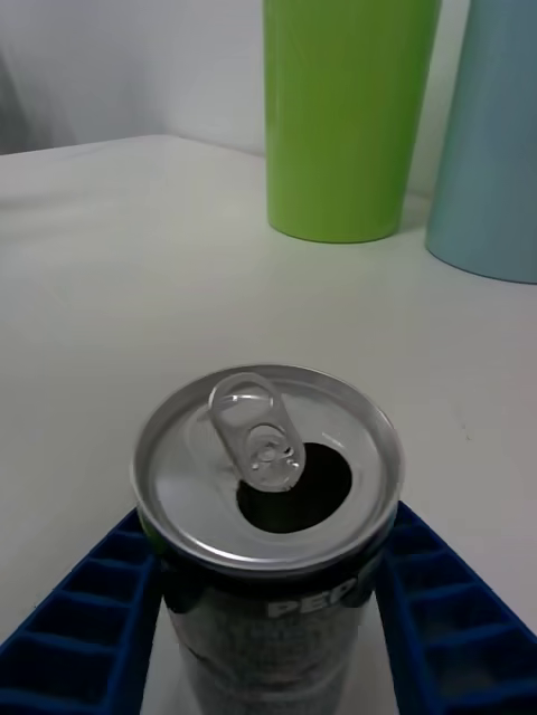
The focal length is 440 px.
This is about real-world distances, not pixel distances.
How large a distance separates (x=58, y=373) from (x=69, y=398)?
2.8 centimetres

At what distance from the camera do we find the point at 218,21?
73.5cm

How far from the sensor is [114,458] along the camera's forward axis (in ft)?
0.708

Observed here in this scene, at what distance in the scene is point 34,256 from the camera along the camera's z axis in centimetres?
42.2

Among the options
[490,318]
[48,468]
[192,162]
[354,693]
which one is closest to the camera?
[354,693]

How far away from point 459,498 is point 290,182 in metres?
0.339

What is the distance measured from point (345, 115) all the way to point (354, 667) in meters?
0.394

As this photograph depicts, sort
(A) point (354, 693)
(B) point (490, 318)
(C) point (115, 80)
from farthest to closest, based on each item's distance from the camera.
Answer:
(C) point (115, 80), (B) point (490, 318), (A) point (354, 693)

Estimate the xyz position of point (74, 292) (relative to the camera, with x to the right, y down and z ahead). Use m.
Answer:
(-0.156, -0.057, 0.361)

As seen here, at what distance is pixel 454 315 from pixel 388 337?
64 millimetres

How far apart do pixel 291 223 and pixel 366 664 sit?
0.392m

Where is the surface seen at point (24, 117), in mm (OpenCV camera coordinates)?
(-891, -905, 1614)

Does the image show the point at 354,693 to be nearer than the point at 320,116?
Yes

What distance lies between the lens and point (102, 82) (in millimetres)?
1098

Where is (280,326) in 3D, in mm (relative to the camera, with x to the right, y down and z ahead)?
(12, -24, 315)

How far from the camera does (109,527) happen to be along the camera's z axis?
0.608 ft

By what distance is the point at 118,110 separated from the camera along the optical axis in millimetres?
1092

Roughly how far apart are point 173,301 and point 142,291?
3.4 centimetres

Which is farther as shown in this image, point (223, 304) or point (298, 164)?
point (298, 164)

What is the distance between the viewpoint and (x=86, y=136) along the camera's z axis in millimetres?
1283

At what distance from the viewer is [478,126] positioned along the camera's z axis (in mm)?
335

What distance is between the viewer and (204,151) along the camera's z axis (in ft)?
2.703

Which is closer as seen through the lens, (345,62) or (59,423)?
(59,423)
